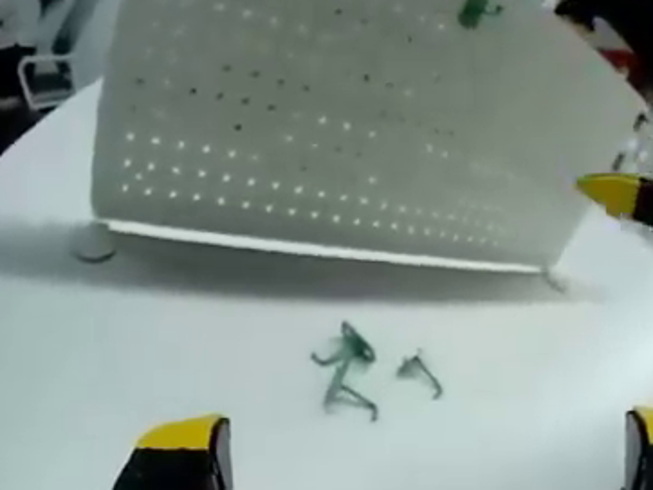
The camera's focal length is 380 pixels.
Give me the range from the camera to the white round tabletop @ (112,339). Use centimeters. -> 25.6 centimeters
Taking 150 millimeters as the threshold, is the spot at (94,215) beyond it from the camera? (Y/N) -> Y
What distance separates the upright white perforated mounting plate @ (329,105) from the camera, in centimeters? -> 35.3 centimeters
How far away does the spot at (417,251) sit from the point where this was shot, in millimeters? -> 493 millimeters
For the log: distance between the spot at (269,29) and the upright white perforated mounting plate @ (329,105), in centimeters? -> 9.6 centimeters
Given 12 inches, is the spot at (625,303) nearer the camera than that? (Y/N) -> N
